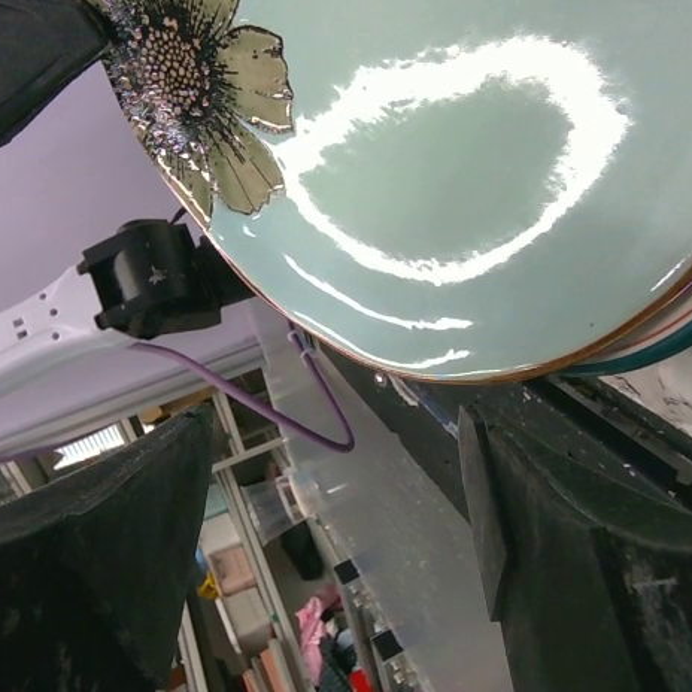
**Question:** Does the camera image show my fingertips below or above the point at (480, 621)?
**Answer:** above

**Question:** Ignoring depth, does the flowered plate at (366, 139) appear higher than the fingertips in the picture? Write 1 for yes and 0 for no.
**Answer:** 1

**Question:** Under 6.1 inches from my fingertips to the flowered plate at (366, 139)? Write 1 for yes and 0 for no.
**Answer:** 1

